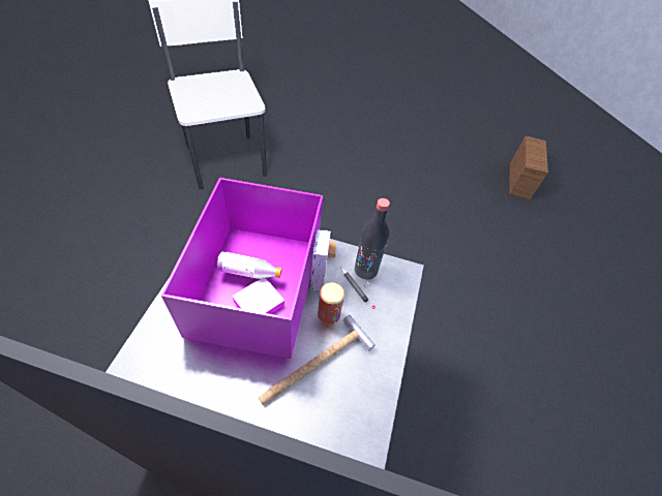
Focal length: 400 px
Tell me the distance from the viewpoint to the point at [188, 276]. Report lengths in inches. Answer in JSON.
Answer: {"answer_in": 40.7}
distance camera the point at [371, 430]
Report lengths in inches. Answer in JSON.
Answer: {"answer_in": 38.1}
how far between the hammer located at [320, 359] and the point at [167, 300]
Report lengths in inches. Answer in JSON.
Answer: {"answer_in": 16.0}
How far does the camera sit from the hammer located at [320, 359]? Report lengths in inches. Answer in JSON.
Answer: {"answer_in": 41.0}
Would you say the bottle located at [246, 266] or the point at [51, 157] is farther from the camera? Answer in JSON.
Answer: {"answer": "point at [51, 157]"}
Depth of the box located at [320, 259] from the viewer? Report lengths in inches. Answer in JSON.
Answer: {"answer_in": 42.3}
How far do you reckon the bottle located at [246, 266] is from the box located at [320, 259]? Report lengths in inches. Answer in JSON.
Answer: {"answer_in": 8.6}
